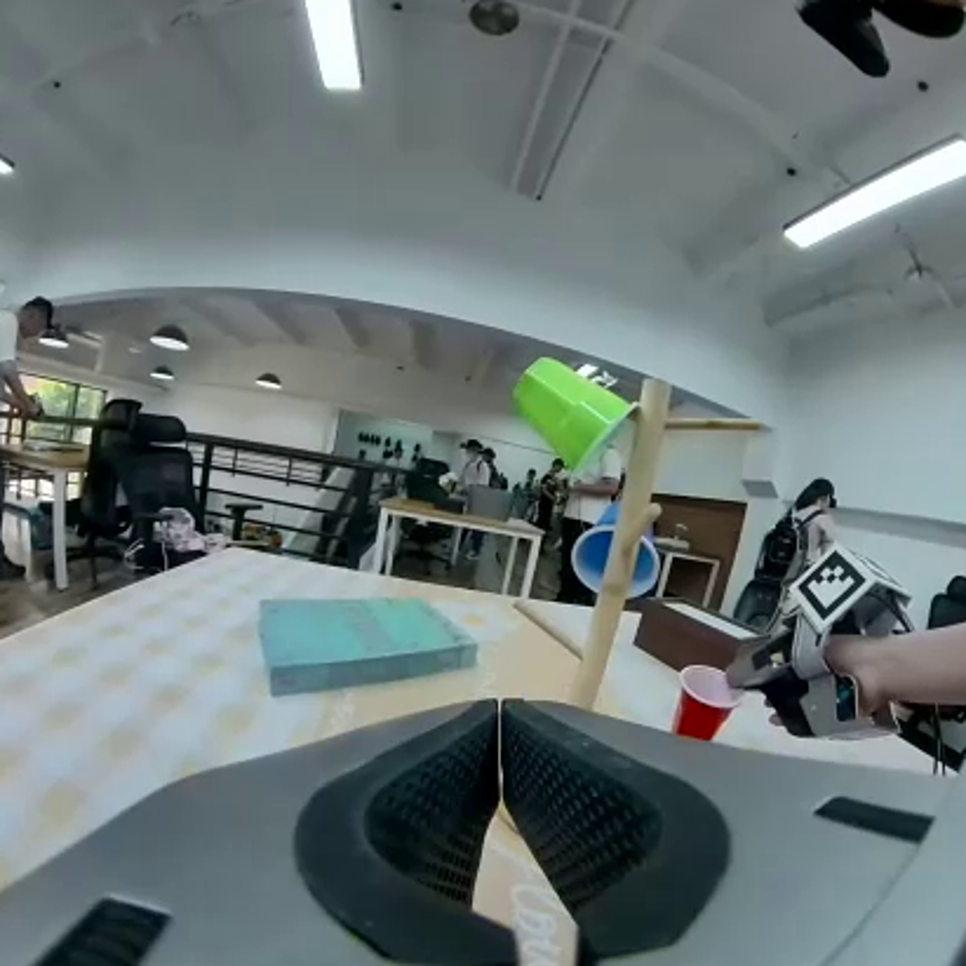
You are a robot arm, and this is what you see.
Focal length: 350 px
### Planning a pinch grasp on the green cup at <572, 410>: how wide is it?
[A] 0.051 metres
[B] 0.094 metres
A

### The red cup at <708, 699> and the green cup at <572, 410>: which of them is farther from the lens?
[A] the green cup
[B] the red cup
B

